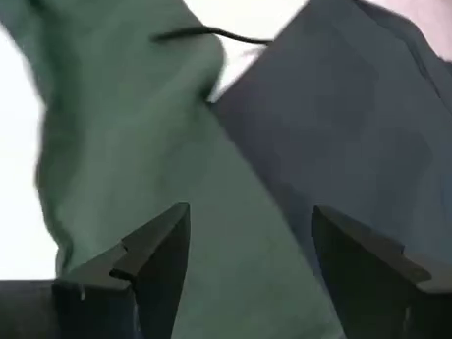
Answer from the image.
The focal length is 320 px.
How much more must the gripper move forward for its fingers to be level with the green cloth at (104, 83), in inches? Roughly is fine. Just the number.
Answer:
8
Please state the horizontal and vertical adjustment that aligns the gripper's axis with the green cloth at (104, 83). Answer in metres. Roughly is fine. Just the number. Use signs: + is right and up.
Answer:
[-0.12, 0.02]
